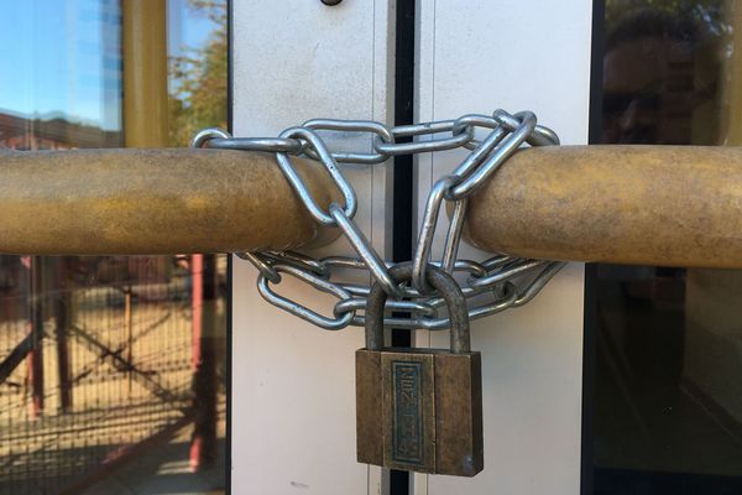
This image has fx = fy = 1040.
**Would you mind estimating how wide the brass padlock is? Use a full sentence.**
From the image, the width of the brass padlock is estimated at 0.050 m.

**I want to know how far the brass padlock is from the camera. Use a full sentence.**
Relative to the camera, the brass padlock sits at a depth of 0.415 m.

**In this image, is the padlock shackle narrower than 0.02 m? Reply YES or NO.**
NO

